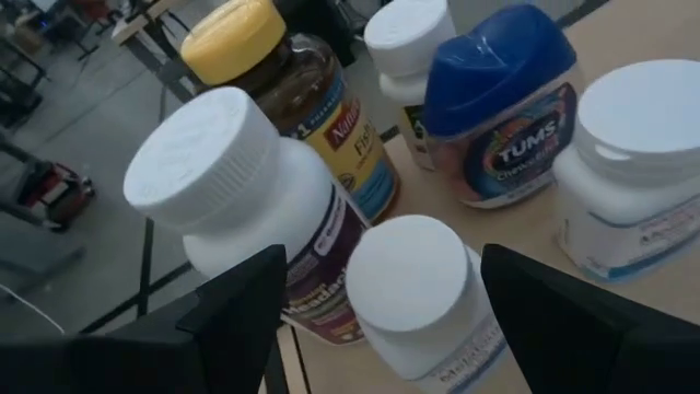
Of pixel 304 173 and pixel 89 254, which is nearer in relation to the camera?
pixel 304 173

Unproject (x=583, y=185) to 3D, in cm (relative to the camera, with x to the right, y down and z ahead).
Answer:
(8.0, -0.5, 12.2)

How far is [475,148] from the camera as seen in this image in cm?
15.7

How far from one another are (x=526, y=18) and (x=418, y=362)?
13.5cm

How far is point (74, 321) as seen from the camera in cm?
195.6

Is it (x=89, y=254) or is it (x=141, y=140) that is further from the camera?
(x=141, y=140)

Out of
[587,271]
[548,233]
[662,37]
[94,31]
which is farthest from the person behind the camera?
[94,31]

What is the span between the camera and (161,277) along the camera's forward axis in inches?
73.13

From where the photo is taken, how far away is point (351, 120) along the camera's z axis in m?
0.182

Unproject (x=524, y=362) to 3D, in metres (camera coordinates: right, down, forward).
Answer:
(0.041, 0.039, 0.085)

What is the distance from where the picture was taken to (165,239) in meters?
2.038

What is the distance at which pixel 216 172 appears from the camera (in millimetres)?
101

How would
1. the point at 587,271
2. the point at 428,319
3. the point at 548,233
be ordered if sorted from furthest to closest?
the point at 548,233
the point at 587,271
the point at 428,319

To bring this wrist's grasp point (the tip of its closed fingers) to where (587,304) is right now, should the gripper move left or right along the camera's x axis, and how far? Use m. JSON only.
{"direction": "right", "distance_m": 0.035}

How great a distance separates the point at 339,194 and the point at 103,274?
8.207ft

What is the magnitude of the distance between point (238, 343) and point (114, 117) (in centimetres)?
443.9

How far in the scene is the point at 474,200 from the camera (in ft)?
0.620

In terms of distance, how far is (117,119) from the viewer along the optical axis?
3565mm

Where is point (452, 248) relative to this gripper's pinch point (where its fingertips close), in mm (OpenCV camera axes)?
(20, -4, -1)

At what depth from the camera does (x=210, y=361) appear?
6.3 cm

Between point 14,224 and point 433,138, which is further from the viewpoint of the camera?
point 14,224

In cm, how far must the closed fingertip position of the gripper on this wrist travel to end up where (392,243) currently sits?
0.9

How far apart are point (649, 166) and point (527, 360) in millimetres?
70

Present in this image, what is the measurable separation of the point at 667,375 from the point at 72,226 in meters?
3.367

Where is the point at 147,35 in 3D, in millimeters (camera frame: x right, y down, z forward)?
(-1352, -1083, 2305)

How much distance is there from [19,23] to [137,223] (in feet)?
13.970

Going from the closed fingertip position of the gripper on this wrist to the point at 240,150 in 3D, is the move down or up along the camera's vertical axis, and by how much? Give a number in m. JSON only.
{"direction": "up", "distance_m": 0.034}
